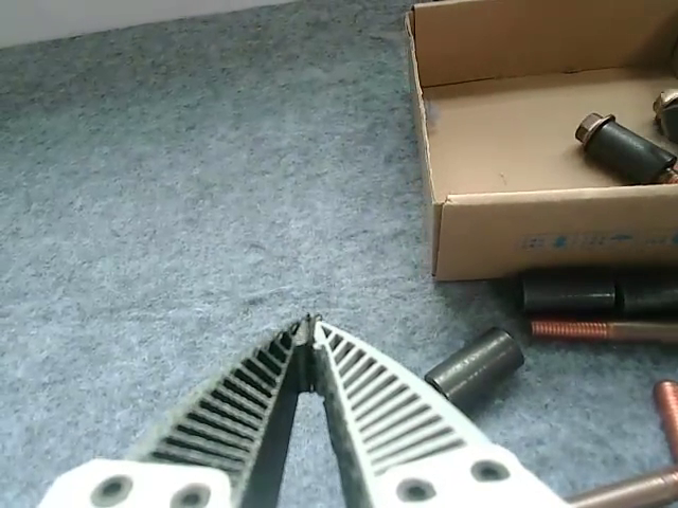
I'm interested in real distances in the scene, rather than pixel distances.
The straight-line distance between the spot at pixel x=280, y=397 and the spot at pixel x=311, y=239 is 14.7 cm.
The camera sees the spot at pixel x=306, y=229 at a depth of 24.9 cm.
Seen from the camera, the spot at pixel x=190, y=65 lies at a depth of 36.7 cm.
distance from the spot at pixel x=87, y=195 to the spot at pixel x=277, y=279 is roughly 14.7 cm
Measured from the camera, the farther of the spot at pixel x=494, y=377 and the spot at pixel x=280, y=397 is the spot at pixel x=494, y=377.
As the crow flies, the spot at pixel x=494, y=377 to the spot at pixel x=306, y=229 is 11.9 cm.
